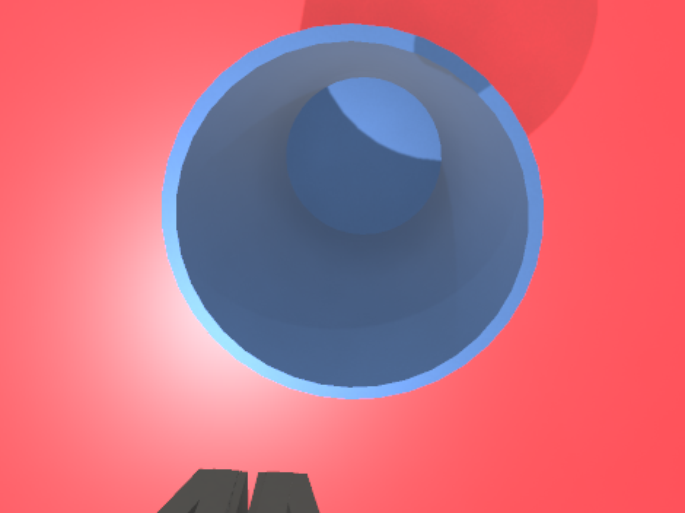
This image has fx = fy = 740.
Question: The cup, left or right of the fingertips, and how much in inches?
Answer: Right 0.3in

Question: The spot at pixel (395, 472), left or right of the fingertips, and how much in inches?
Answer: Right 0.9in

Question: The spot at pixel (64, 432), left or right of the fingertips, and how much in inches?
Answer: Left 4.0in

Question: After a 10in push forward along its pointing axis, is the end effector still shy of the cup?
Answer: No

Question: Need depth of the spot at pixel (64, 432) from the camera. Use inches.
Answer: 11.0in

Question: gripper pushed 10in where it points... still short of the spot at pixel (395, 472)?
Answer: No

